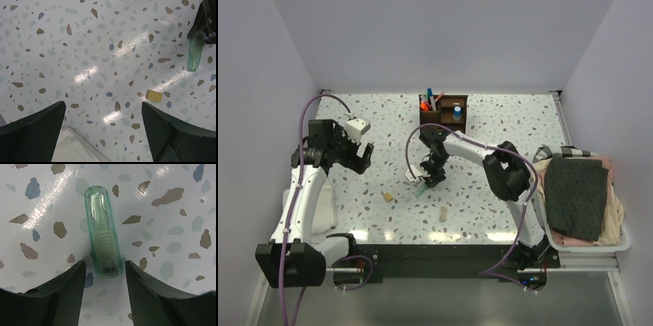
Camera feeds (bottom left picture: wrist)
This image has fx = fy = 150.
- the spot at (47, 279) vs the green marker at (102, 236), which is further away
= spot at (47, 279)
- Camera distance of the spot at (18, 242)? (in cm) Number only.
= 14.3
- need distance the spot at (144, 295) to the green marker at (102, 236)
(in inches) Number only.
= 2.7
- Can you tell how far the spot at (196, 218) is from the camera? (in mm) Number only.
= 146
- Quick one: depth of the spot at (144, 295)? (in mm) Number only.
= 78
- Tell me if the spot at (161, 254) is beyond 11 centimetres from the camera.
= Yes.
